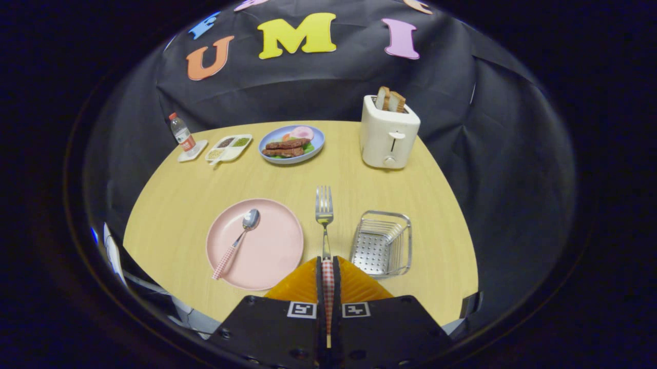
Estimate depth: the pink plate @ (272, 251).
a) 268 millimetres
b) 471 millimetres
a) 268 millimetres
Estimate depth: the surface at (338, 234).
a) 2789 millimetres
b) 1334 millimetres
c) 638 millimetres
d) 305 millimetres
d) 305 millimetres
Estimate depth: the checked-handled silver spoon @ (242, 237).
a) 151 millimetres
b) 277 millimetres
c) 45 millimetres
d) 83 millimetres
b) 277 millimetres
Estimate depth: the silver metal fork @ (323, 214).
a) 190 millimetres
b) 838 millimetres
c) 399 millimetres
a) 190 millimetres
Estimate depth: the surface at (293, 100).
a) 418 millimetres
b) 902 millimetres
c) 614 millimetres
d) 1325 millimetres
c) 614 millimetres
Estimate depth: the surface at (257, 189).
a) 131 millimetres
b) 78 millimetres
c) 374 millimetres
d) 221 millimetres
c) 374 millimetres
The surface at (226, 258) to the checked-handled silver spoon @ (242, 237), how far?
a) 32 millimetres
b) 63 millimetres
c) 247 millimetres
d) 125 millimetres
b) 63 millimetres
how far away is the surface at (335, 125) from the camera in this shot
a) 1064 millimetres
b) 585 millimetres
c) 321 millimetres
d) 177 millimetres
b) 585 millimetres
